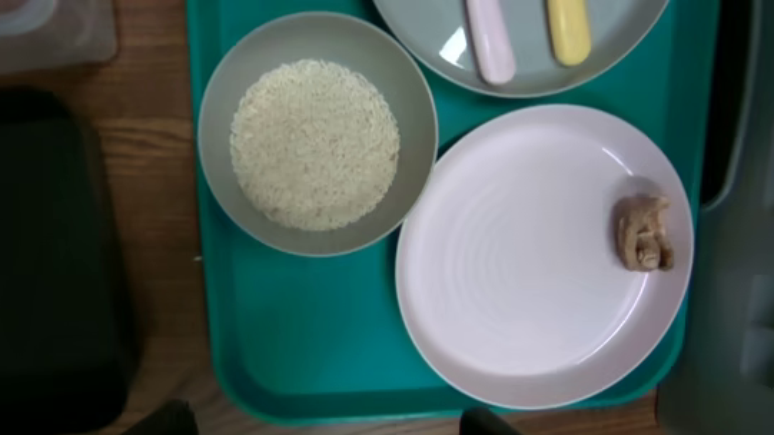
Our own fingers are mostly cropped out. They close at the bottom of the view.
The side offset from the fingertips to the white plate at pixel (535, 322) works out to 5.4 in to the right.
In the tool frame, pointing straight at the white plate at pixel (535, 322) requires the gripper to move down.
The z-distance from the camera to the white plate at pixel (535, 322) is 12.0 in.
